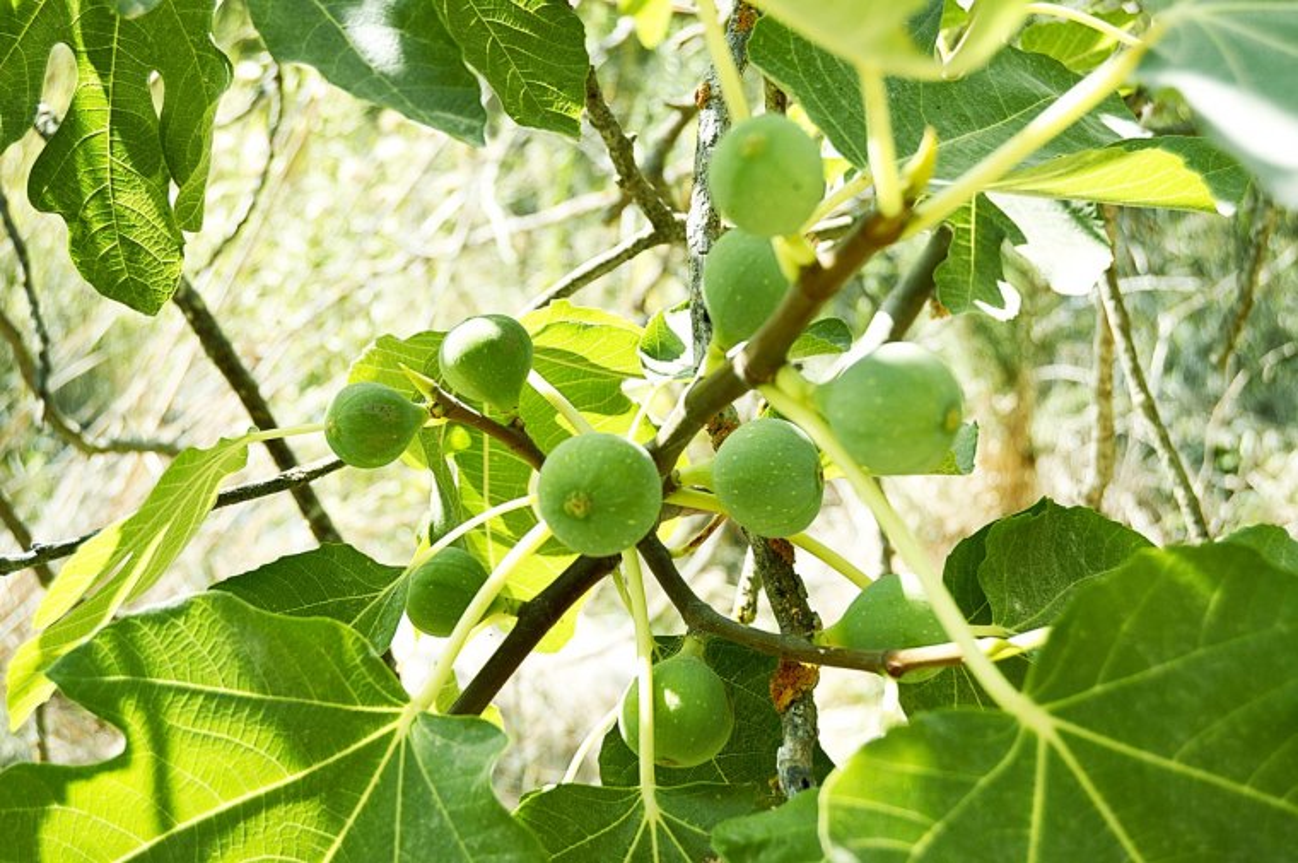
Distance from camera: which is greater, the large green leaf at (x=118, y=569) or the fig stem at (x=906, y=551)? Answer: The large green leaf
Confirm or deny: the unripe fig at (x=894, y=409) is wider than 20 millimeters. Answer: Yes
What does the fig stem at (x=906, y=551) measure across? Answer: 5 millimeters
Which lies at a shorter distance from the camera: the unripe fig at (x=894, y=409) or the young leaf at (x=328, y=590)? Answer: The unripe fig
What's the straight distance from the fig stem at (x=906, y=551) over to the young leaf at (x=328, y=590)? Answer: 242 millimeters
